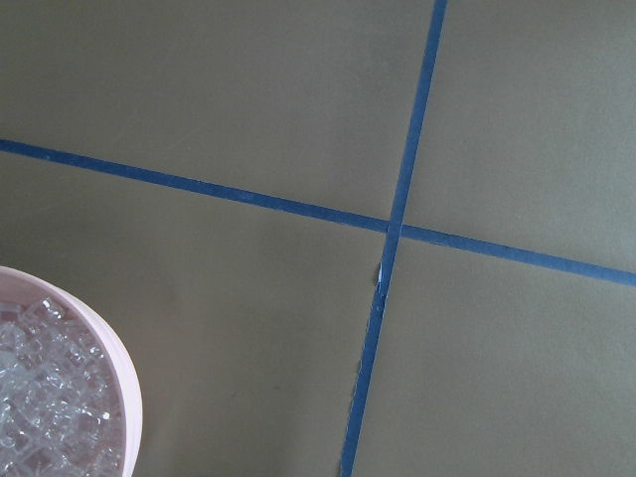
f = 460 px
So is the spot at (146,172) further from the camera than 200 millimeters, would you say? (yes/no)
Yes.
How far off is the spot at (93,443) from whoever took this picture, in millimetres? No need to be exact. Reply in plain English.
I'd estimate 302 millimeters.
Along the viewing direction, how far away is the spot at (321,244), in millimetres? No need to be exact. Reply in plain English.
365 millimeters or so.
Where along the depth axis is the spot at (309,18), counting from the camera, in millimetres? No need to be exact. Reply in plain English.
393 millimeters or so.
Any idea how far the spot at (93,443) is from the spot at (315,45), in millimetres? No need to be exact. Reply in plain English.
That's roughly 344 millimeters.
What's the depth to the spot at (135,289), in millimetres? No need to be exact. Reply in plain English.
Estimated at 361 millimeters.
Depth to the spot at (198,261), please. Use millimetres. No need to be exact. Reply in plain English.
It's roughly 364 millimeters from the lens.
